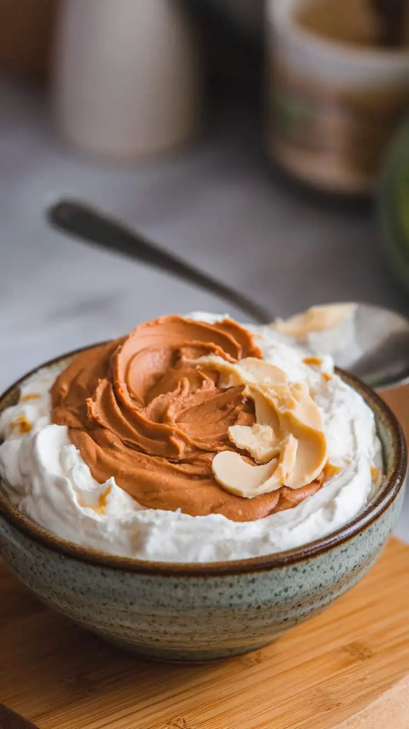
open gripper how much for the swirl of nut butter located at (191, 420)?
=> 0.083 m or so.
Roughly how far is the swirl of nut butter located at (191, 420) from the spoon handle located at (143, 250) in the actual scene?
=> I get 0.214 m.
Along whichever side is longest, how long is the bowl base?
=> I'd put the bowl base at 0.053 m.
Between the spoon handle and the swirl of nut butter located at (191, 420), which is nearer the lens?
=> The swirl of nut butter, it seems.
